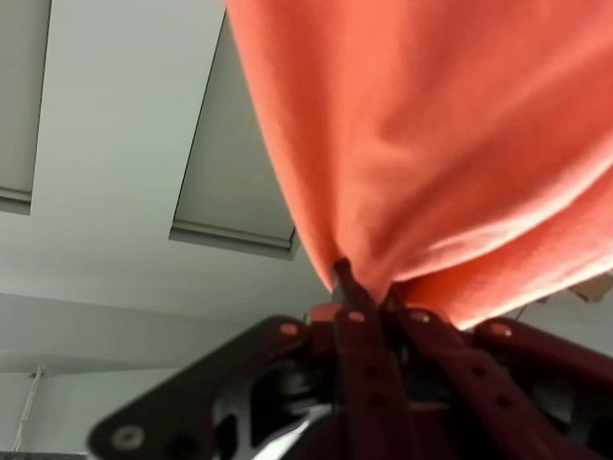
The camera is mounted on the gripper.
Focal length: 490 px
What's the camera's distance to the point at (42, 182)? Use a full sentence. The depth of the point at (42, 182) is 225 centimeters.
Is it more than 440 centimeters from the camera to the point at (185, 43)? No.
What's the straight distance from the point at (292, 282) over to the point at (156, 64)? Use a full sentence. distance from the point at (292, 282) to the point at (156, 64) is roughly 135 centimeters
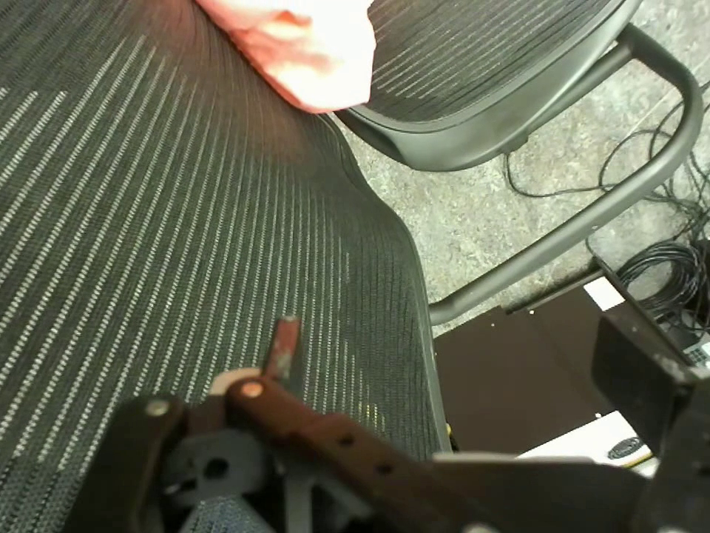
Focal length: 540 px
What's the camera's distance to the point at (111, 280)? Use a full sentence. The depth of the point at (111, 280) is 26 centimeters.
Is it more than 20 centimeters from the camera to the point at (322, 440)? No.
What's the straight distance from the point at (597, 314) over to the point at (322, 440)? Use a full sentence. distance from the point at (597, 314) to the point at (322, 440) is roughly 152 centimeters
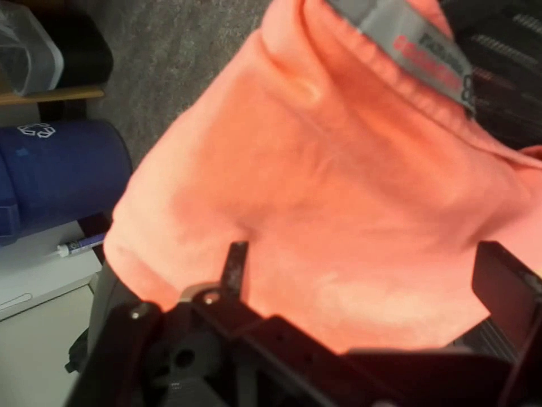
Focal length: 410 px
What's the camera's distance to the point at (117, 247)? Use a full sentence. The depth of the point at (117, 247) is 21 centimeters.
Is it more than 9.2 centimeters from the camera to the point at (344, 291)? Yes.
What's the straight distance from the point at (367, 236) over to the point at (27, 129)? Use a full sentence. distance from the point at (367, 236) to the point at (27, 129) is roughly 220 centimeters
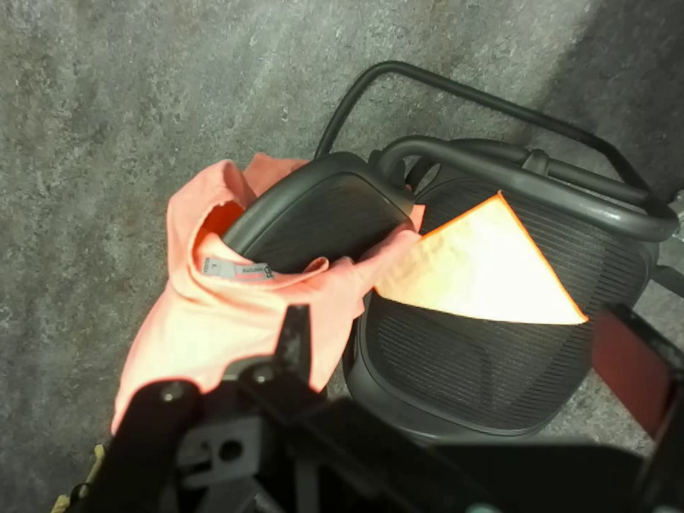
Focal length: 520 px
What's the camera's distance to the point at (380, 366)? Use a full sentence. The depth of the point at (380, 366) is 100 centimeters.
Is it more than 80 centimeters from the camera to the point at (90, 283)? Yes.
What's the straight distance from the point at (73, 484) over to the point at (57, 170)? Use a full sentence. distance from the point at (73, 484) to the point at (57, 170) is roughly 128 centimeters
